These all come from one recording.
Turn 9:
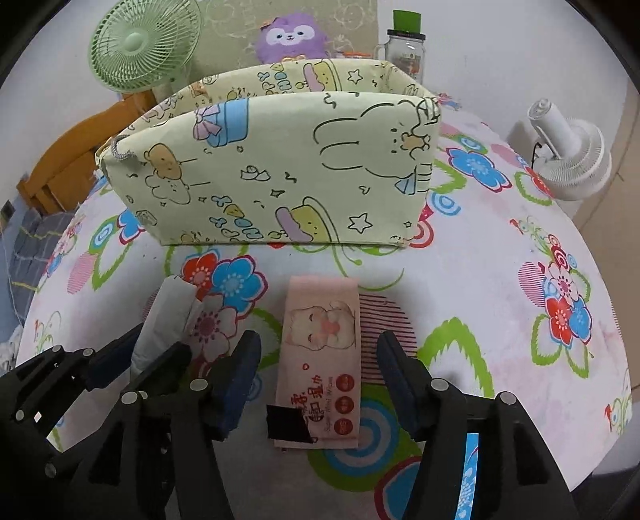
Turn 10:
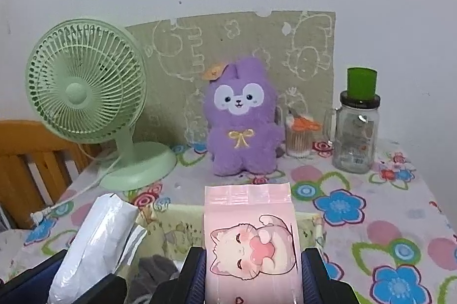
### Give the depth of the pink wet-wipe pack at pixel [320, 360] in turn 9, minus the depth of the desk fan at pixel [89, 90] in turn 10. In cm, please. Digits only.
-26.5

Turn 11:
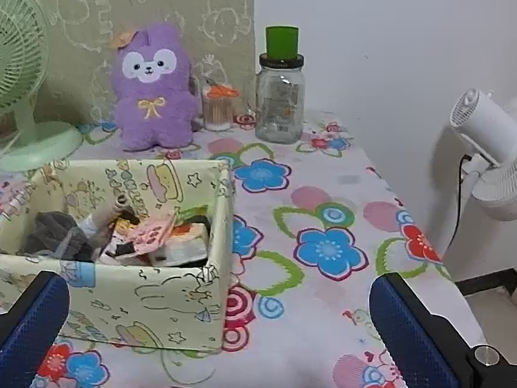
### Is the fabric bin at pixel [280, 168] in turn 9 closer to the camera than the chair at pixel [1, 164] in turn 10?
yes

